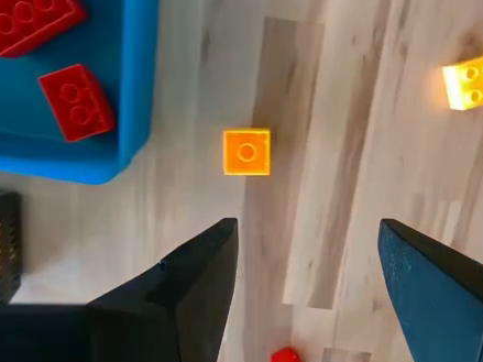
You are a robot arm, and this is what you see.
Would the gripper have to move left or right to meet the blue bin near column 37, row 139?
left
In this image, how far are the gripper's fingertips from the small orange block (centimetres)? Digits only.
15.9
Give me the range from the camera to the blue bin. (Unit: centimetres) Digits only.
27.8
